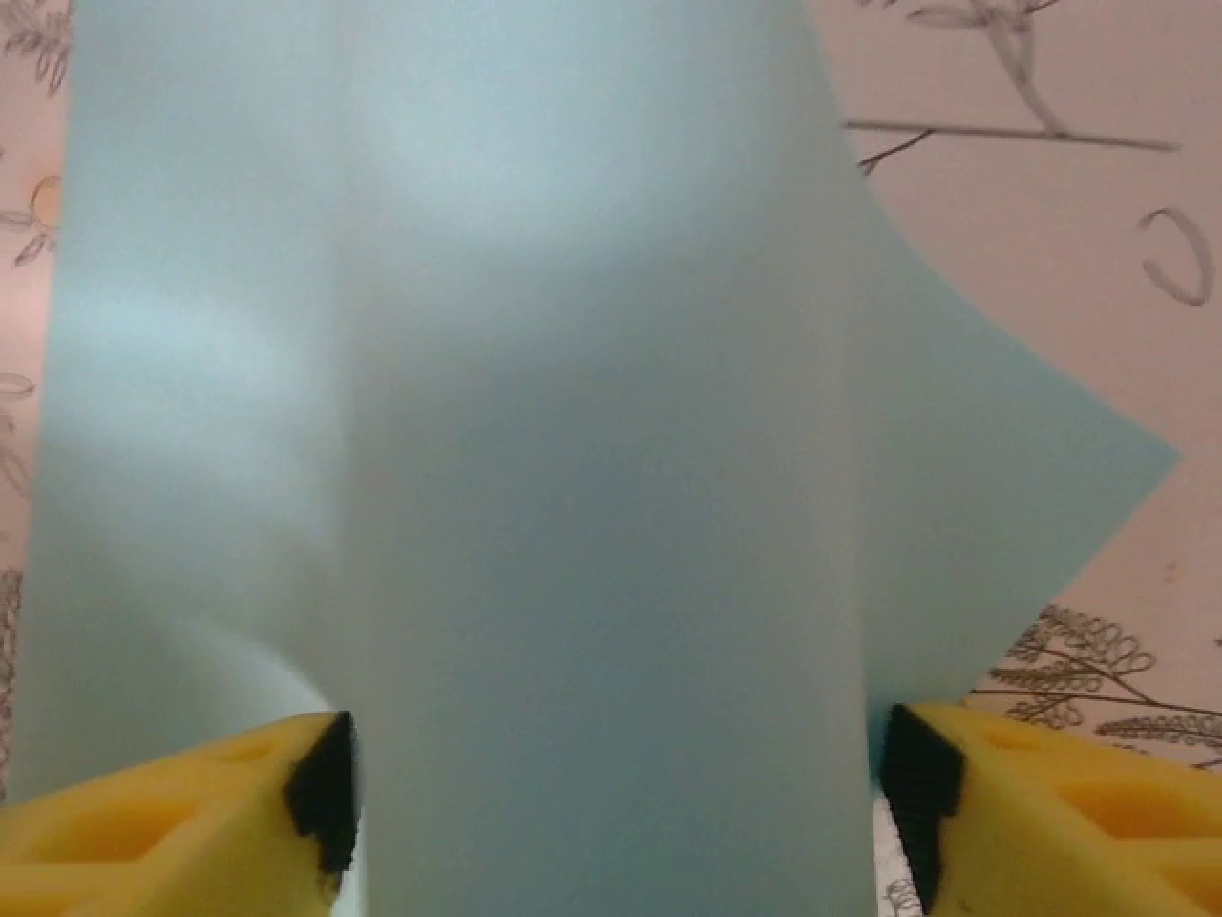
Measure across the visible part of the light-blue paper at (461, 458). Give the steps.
Physical size ≈ 16.1 cm
Edges: (41, 458), (1173, 458)
Size in the image = 1173 - 41 = 1132 px
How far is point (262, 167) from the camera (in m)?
0.103
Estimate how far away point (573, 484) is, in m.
0.096
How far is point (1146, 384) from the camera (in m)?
0.081
